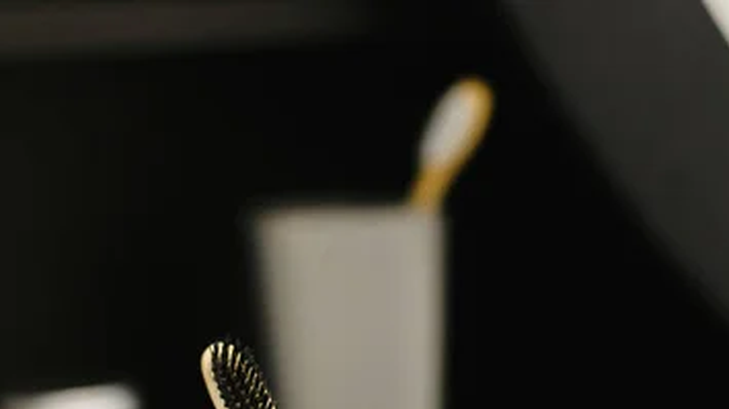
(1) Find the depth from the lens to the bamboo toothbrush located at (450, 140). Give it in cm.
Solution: 75.5 cm
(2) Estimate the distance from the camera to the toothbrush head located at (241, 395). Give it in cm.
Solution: 57.8 cm
